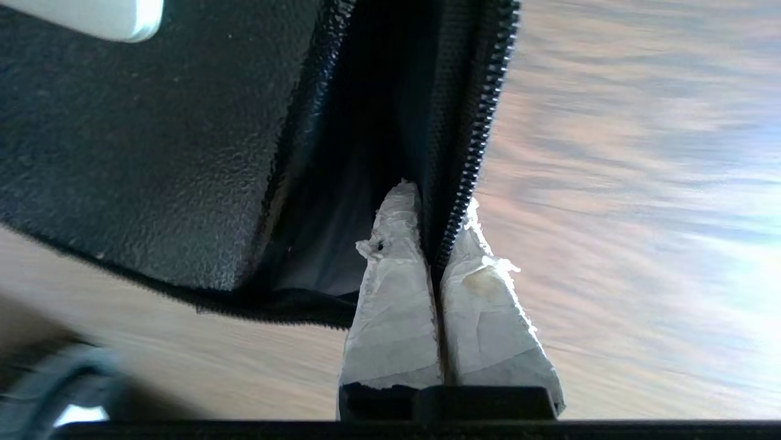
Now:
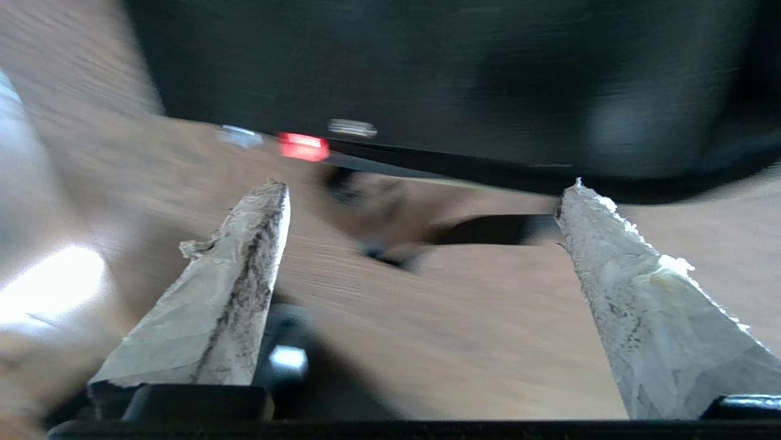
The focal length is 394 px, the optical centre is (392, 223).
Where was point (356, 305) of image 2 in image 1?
[177, 337]
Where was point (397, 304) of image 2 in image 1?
[230, 330]
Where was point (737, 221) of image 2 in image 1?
[588, 213]
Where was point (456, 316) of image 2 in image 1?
[304, 336]
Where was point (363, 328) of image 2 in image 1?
[193, 361]
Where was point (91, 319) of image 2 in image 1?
out of view
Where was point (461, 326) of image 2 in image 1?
[312, 346]
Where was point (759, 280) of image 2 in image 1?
[605, 271]
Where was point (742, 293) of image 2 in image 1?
[591, 284]
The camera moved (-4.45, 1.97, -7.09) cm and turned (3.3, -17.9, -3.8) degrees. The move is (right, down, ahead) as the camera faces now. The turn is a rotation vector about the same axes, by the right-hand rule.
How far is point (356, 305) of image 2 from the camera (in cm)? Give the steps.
Same point in image 1: (177, 337)
Lens distortion: small
Without the rotation = (177, 337) rotated by (-3.3, 17.9, 3.8) degrees = (308, 339)
Shift in x = 308 - 356 = -48 px
Pixels from centre = 308 - 392 = -84 px
Depth = (focal length * move right - pixels from centre * move ahead) / shift = (394 * (-4.45) - (-84) * (-7.09)) / (-48) = (-1753.3 - 595.56) / (-48) = -2348.86 / (-48) = 48.9 cm
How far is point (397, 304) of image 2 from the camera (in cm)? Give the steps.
Same point in image 1: (230, 330)
Lens distortion: small
Without the rotation = (230, 330) rotated by (-3.3, 17.9, 3.8) degrees = (353, 339)
Shift in x = 353 - 397 = -44 px
Pixels from centre = 353 - 392 = -39 px
Depth = (focal length * move right - pixels from centre * move ahead) / shift = (394 * (-4.45) - (-39) * (-7.09)) / (-44) = (-1753.3 - 276.51) / (-44) = -2029.81 / (-44) = 46.1 cm
